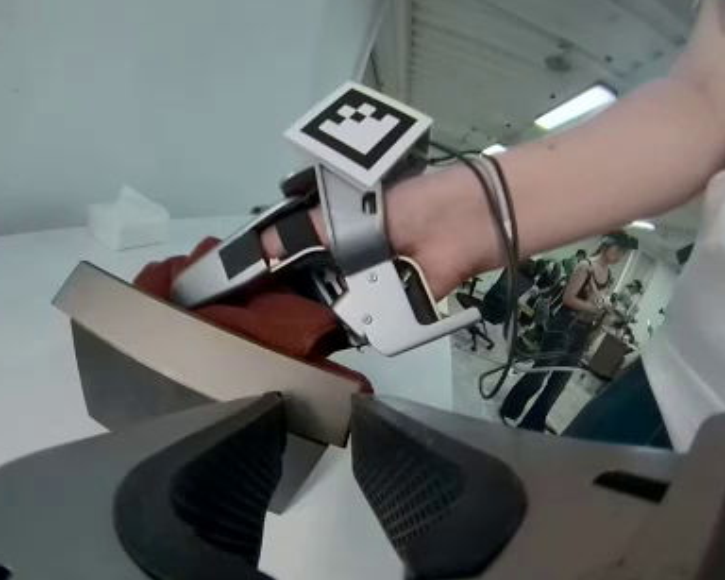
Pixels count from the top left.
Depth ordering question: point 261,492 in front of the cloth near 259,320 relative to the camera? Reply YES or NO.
YES
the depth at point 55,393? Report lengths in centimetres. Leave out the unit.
12.5
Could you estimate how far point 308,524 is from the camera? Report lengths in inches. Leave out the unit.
5.8
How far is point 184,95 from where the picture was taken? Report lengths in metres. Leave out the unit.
0.481
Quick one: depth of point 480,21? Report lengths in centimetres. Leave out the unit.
173.9
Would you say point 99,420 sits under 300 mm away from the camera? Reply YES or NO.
YES
